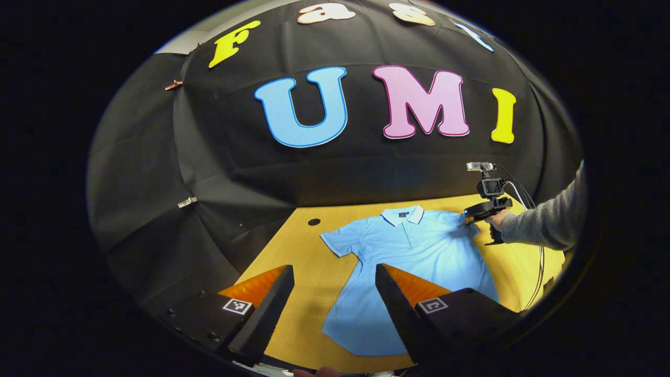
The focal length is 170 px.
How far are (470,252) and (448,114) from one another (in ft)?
1.670

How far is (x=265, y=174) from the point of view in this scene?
0.654 metres

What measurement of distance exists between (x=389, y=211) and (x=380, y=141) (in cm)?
29.2

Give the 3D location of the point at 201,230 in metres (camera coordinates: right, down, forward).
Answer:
(-0.603, 0.205, 0.569)

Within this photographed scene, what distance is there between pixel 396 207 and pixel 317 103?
1.740 ft

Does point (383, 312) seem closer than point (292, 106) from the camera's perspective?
Yes

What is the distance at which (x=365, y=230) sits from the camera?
536mm

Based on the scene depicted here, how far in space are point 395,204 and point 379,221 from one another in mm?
148

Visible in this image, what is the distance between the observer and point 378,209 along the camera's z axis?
64.3cm

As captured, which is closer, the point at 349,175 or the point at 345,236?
the point at 345,236

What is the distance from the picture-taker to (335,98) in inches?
18.66

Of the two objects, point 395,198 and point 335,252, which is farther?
point 395,198

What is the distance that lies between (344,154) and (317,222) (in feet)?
0.989

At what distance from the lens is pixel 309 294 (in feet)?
1.023

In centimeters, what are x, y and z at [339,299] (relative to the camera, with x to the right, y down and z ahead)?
(1.2, 26.1, 28.7)

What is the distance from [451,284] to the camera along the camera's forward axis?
244 mm

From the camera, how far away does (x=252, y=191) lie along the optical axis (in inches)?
27.63

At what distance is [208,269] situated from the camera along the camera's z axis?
0.540 metres

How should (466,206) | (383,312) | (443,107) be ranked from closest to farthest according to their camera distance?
(383,312) < (443,107) < (466,206)

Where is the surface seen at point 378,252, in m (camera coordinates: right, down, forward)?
(0.120, 0.186, 0.410)

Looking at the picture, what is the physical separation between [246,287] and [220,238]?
0.747 metres

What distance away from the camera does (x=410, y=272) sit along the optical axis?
1.049 ft

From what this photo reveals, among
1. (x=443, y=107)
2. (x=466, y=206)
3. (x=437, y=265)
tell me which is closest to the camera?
(x=437, y=265)
